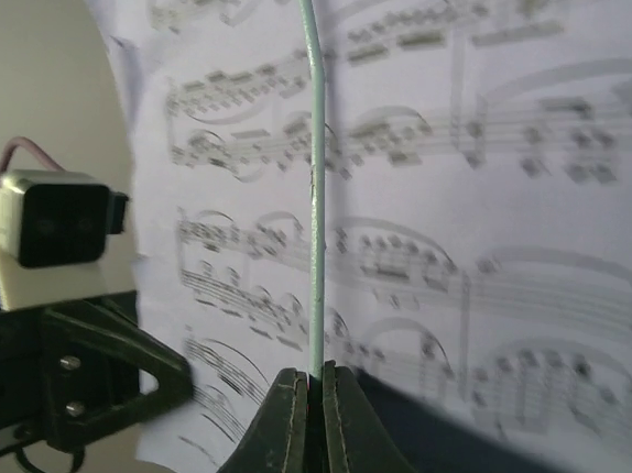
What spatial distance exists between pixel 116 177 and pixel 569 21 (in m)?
0.68

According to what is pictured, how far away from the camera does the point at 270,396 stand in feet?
0.25

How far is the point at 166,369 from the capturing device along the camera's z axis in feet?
0.54

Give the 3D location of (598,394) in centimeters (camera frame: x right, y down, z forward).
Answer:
(4.9, 2.8, 7.4)

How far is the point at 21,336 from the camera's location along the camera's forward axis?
0.18 meters

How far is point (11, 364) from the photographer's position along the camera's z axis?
7.18 inches

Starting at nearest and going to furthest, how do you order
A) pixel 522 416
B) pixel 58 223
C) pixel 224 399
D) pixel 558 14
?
pixel 558 14, pixel 522 416, pixel 224 399, pixel 58 223

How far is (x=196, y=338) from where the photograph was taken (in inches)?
6.07

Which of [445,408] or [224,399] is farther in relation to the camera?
[224,399]

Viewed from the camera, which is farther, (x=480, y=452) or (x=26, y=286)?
(x=26, y=286)

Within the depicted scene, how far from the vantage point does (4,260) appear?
0.20 meters

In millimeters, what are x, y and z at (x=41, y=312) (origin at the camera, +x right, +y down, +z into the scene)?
(-122, 34, 189)

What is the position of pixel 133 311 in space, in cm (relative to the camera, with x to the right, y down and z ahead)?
(-8.6, 3.5, 20.0)

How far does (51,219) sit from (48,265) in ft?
0.07

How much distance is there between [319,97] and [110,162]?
2.034 ft

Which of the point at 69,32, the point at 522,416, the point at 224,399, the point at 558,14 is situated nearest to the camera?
the point at 558,14

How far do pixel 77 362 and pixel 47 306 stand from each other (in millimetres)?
29

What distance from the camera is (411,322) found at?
0.10 m

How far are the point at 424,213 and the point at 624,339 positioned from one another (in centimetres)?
4.4

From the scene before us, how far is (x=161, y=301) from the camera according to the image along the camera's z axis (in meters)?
0.17

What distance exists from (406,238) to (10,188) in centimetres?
17.5

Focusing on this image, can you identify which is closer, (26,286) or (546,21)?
(546,21)

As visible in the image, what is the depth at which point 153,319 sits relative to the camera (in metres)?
0.18
